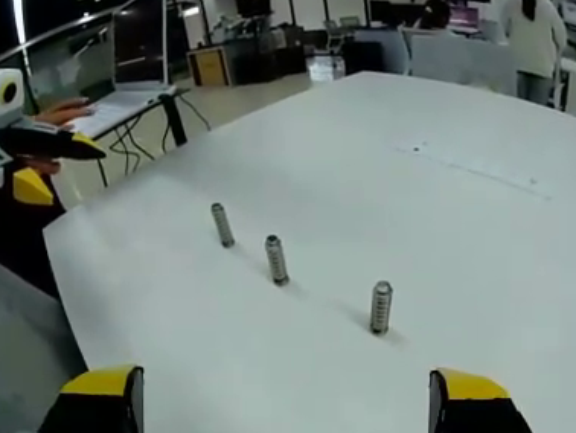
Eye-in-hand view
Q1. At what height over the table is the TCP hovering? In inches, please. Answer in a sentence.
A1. I'd estimate 5 in.

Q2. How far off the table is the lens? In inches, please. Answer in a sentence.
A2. It's 10 in up.

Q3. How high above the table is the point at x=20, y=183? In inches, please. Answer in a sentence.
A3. Its height is 7 in.

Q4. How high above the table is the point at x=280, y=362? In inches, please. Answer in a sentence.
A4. Its height is 0 in.

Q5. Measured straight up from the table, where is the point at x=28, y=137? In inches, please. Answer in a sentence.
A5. Its height is 8 in.

